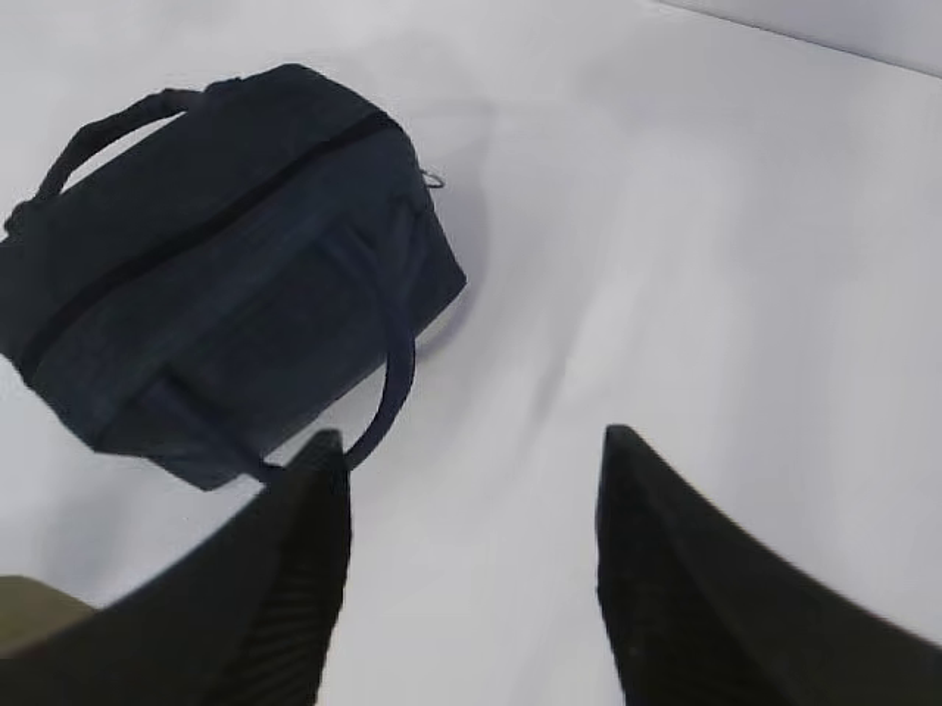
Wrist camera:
1. Does the zipper at 193,243 lie closer than 60 centimetres to the tips of the claw?
yes
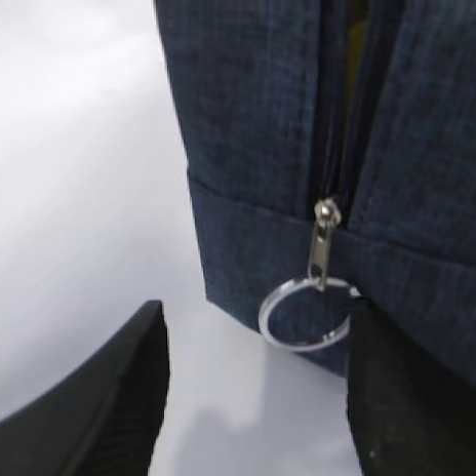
2. Does the zipper at 339,113 lie closer than 9 centimetres to the tips of the claw?
yes
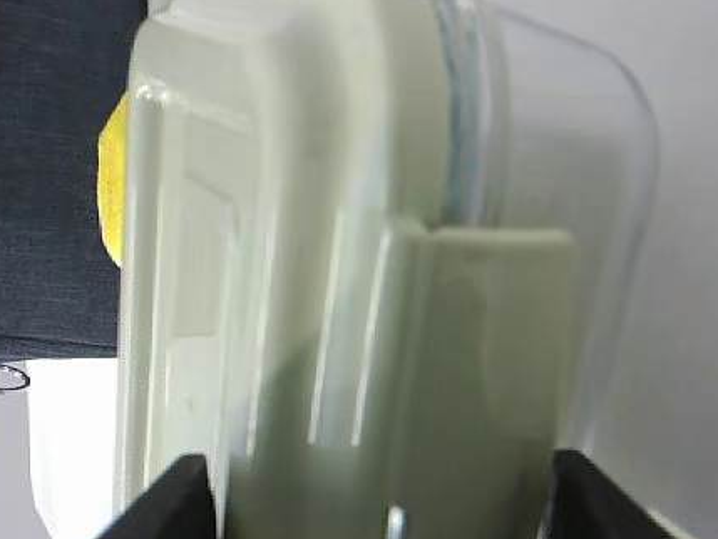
3. Does the lemon lie closer than 40 centimetres to the tips of the claw?
yes
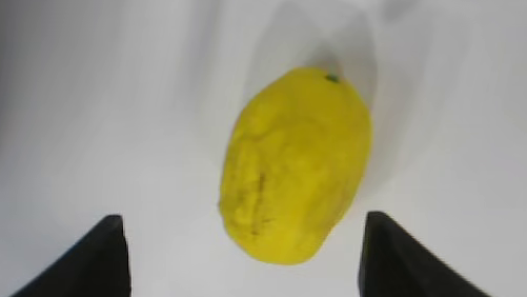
4. Does the lemon at 296,165 lie closer than 2.3 centimetres to the tips of the claw?
no
